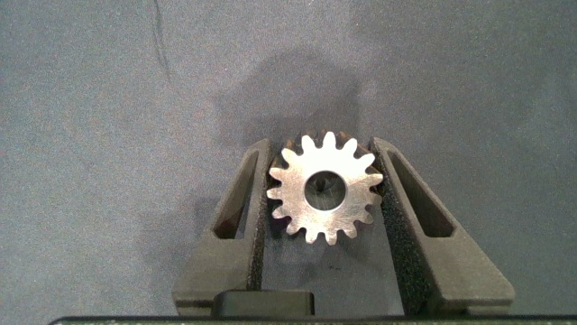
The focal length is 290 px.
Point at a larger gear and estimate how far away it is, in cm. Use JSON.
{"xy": [323, 192], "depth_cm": 11.4}
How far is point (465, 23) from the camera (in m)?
0.115
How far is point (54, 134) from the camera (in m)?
0.127
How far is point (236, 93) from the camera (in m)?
0.122
